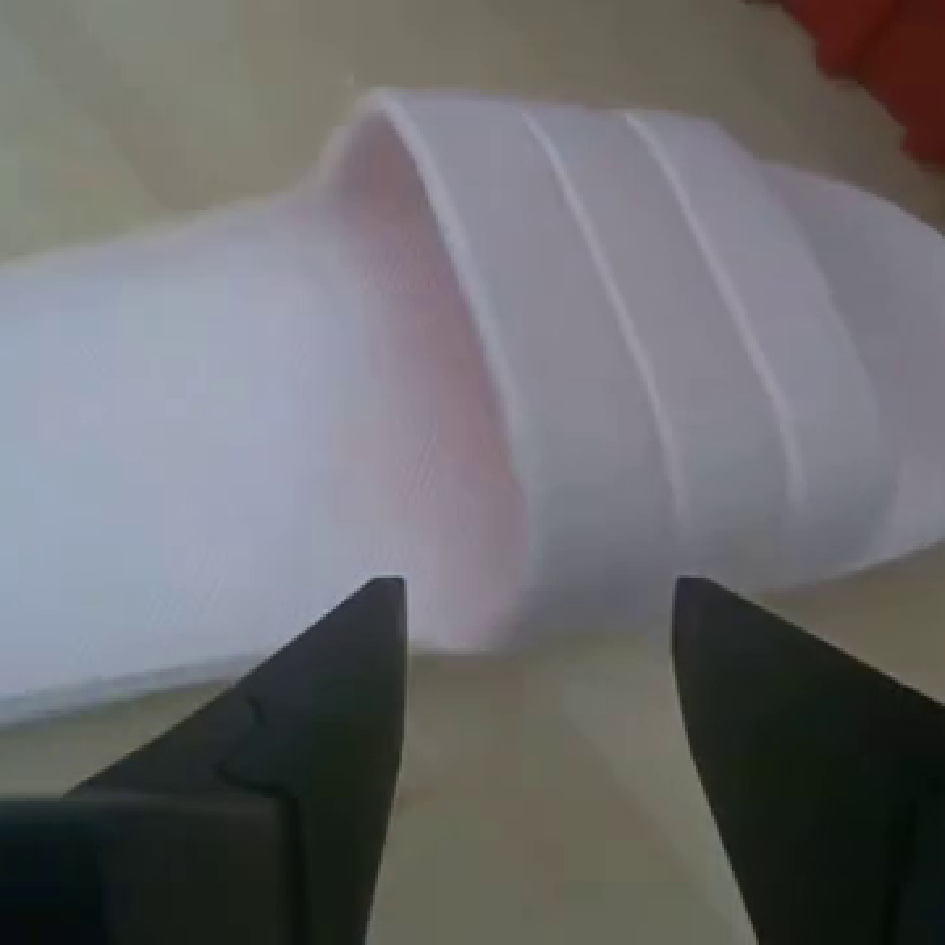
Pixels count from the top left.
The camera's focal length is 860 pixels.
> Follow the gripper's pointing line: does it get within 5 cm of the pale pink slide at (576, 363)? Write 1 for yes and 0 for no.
1
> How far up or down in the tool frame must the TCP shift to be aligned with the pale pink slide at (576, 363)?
up 1.1 in
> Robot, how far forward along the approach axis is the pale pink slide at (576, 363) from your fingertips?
0.9 in
